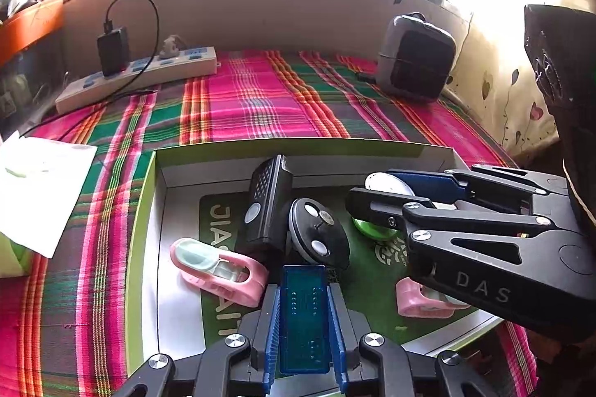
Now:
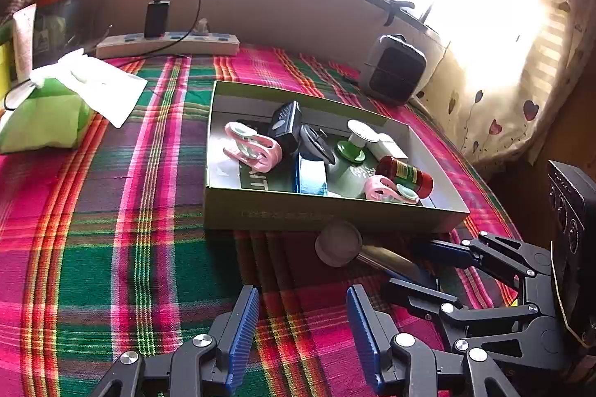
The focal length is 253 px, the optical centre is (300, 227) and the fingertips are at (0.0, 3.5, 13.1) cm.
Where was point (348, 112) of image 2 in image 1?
[366, 149]
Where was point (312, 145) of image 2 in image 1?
[304, 250]
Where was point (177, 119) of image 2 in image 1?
[122, 216]
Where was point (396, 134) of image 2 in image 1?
[436, 162]
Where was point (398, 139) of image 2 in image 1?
[441, 165]
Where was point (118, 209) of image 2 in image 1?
[77, 374]
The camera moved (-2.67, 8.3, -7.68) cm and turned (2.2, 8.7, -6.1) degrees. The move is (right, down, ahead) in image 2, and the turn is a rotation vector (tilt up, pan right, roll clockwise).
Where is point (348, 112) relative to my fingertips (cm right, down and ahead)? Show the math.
Same point in image 1: (366, 149)
Lens distortion: too large to triangulate
Estimated depth ≈ 26.1 cm
Right of the camera ≈ 5.4 cm
Down from the camera ≈ -12.9 cm
From the fingertips = (right, down, depth) - fingertips = (5.4, -12.9, 26.1) - (0.0, 3.5, 13.1) = (5.4, -16.4, 13.0) cm
Between the fingers? no
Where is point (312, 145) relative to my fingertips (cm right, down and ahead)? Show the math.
Same point in image 1: (304, 250)
Lens distortion: small
Corrected for the turn = (304, 250) rotated by (-2.2, -8.7, 6.1) degrees = (262, 258)
Disparity in y = 258 - 145 = 113 px
Pixels from centre = 258 - 227 = 31 px
Depth = (focal length · move down - pixels from centre · move ahead) / disparity = (253 · 8.3 - 31 · (-7.68)) / 113 = (2099.9 - (-238.08)) / 113 = 2337.98 / 113 = 20.7 cm
Right of the camera ≈ 1.0 cm
Down from the camera ≈ -7.0 cm
From the fingertips = (right, down, depth) - fingertips = (1.0, -7.0, 20.7) - (0.0, 3.5, 13.1) = (1.0, -10.5, 7.6) cm
Between the fingers? no
